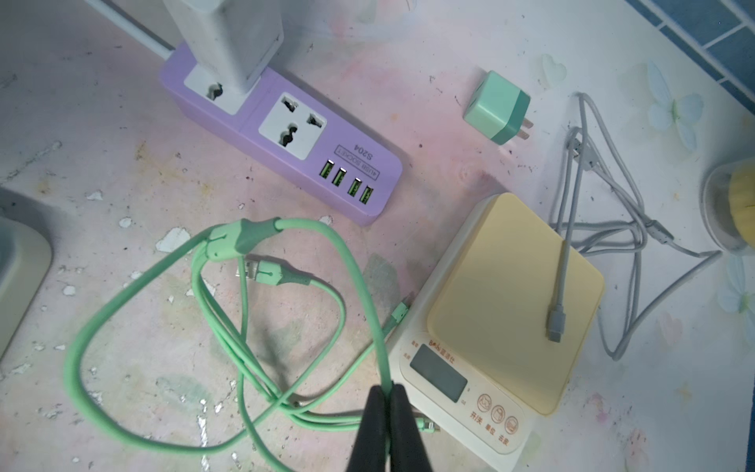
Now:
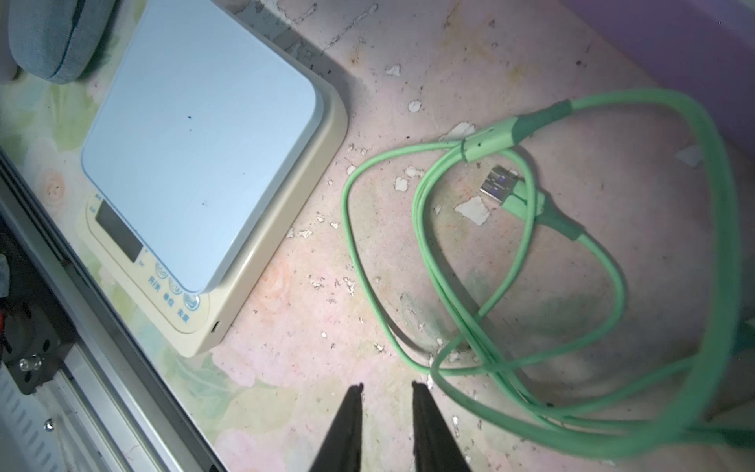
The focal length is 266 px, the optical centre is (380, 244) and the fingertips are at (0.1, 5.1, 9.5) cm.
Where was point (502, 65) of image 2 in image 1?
[194, 183]
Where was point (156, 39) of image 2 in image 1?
out of view
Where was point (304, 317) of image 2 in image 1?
[44, 455]
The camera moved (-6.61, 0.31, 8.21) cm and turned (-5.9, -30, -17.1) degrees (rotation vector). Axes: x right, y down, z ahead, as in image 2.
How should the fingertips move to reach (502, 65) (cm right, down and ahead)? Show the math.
Match in image 1: (194, 183)
Lens distortion: small
Without the rotation = (194, 183) rotated by (5.9, 30, 17.1) degrees = (377, 140)
Disparity in x = 377 - 502 = -125 px
Pixels from centre = 377 - 380 = -3 px
Depth = (focal length * move right - pixels from centre * move ahead) / disparity = (266 * (-6.61) - (-3) * 8.21) / (-125) = (-1758.26 - (-24.63)) / (-125) = -1733.63 / (-125) = 13.9 cm
Right of the camera: about 6.4 cm
Down from the camera: about -8.8 cm
Offset = (right, down, depth) - fingertips = (6.4, -8.8, 13.9) - (0.1, 5.1, 9.5) = (6.3, -13.9, 4.4) cm
If I closed now, would that point be between the fingertips? no
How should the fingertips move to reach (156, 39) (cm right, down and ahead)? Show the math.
Match in image 1: out of view, so can't triangulate
Estimated depth: about 15.2 cm
Right of the camera: about -12.9 cm
Down from the camera: about -10.9 cm
Offset = (right, down, depth) - fingertips = (-12.9, -10.9, 15.2) - (0.1, 5.1, 9.5) = (-13.0, -16.0, 5.7) cm
If I closed now, would that point be between the fingertips? no
